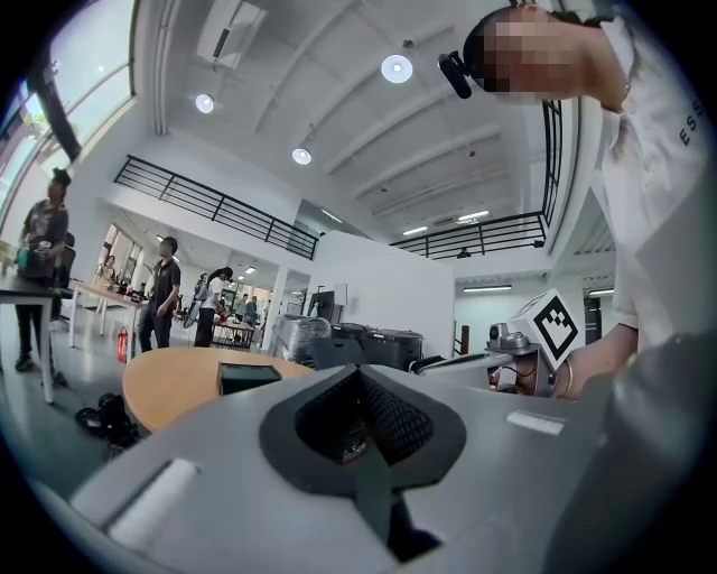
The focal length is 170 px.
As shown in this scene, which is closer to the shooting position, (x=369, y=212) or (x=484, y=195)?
(x=484, y=195)

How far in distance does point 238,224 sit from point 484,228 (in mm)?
6193

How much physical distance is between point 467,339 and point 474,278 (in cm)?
150.3

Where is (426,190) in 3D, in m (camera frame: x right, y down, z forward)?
(2.446, -3.462, 5.442)

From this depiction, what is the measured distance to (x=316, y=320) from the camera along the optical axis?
5.777 feet

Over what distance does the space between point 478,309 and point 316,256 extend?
15.493 feet

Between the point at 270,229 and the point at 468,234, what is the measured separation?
5.271 meters

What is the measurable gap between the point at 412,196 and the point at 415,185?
1.509 feet

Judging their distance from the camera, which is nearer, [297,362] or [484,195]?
[297,362]

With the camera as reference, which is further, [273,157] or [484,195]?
[484,195]

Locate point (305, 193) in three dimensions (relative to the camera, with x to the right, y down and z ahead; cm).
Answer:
(-178.0, -305.5, 508.7)

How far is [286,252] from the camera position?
4525 mm

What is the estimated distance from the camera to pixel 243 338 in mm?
4327

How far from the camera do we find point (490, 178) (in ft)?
12.881

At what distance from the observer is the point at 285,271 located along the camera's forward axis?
445.7 cm

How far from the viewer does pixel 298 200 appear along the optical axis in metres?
4.940

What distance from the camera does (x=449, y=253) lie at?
14.126 ft

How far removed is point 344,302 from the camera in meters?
3.012

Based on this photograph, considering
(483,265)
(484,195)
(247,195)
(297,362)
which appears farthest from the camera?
(484,195)

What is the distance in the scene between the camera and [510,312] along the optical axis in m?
3.168

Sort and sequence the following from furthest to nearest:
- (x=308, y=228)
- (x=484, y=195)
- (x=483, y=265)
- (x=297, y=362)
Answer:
(x=308, y=228), (x=484, y=195), (x=483, y=265), (x=297, y=362)

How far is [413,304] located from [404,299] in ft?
0.564

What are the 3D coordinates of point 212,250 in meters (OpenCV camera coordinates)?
(-4.171, -0.987, 3.886)
